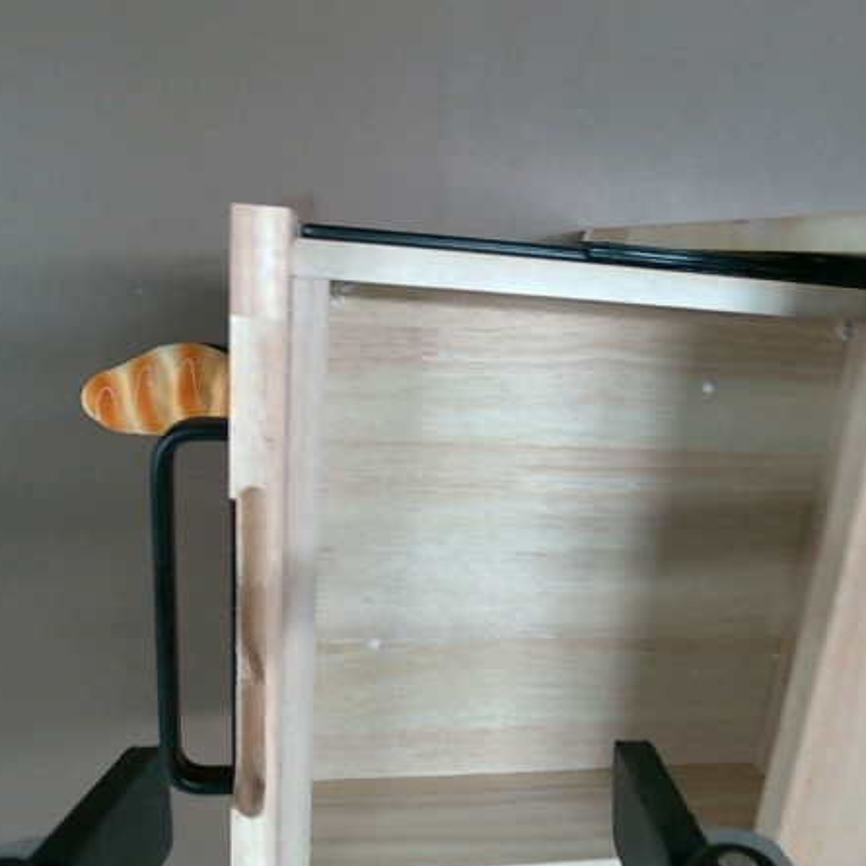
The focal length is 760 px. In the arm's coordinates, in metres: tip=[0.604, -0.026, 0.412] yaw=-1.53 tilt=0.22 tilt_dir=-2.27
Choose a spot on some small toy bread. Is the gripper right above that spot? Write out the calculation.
Small toy bread: pixel (156, 386)
Where the gripper would land: (345, 462)
Error right in the image ≈ -0.116 m
Error up in the image ≈ 0.007 m
Image right, in the arm's axes = (cos(yaw), sin(yaw)) = (cos(-1.53), sin(-1.53)) = (0.041, -0.999)
Image up, in the arm's axes = (-sin(yaw), cos(yaw)) = (0.999, 0.041)
Move = error right × image right + error up × image up = -0.116 × (0.041, -0.999) + 0.007 × (0.999, 0.041) = (0.002, 0.116) m
New position = tip + move = (0.604, -0.026) + (0.002, 0.116) = (0.606, 0.090) m
Length of the move = √(0.002² + 0.116²) = 0.116 m
Lined up (within 0.02 m)? 0.116 ≥ 0.02, so no
